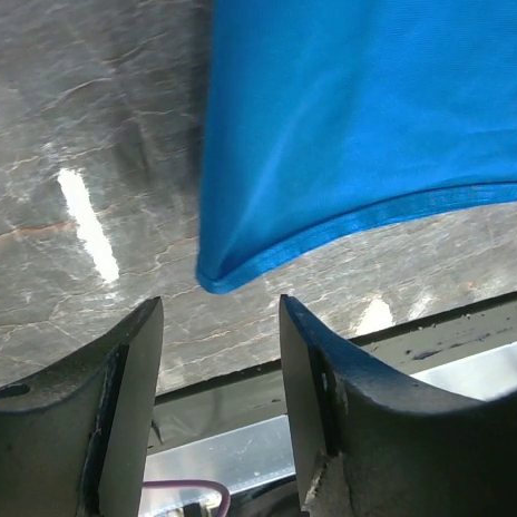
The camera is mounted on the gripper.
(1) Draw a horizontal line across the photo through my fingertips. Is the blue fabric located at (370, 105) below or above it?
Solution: above
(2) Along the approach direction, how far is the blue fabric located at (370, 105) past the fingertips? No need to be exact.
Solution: 2 in
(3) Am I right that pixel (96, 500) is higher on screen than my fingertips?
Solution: no
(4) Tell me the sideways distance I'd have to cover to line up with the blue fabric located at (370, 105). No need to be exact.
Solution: right: 2 in
